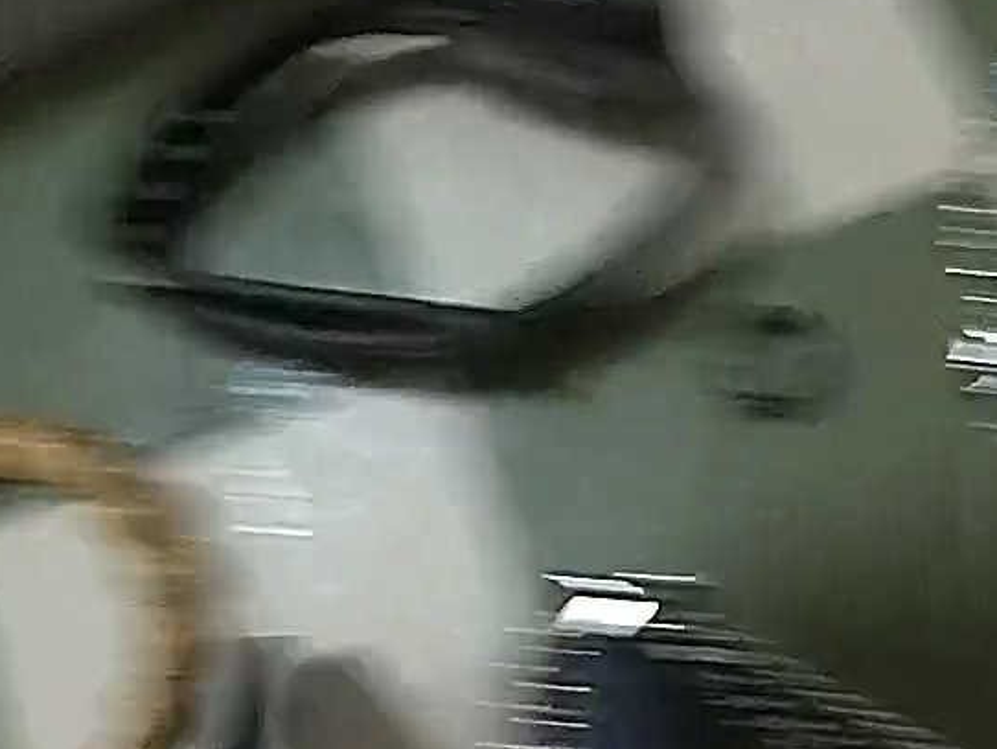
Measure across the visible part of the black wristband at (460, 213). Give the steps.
Physical span ≈ 5.3 cm
Edges: (296, 15), (572, 348)
Span in pixels = √((572 − 296)² + (348 − 15)²) = 433 px
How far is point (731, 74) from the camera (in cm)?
13.6
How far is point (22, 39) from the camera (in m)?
0.15
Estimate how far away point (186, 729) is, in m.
0.13
